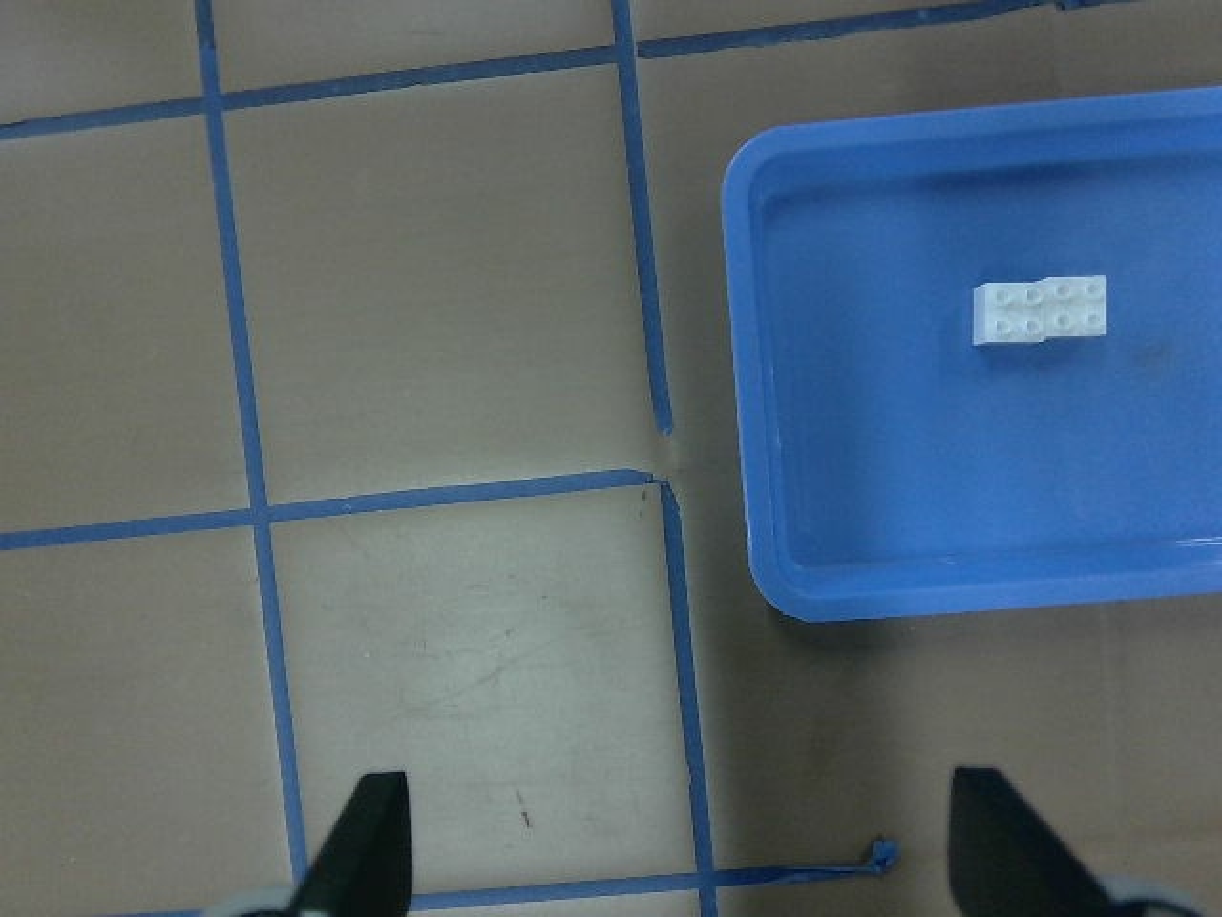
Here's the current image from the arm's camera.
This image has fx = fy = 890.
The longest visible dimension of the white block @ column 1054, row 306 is 6.7 cm.
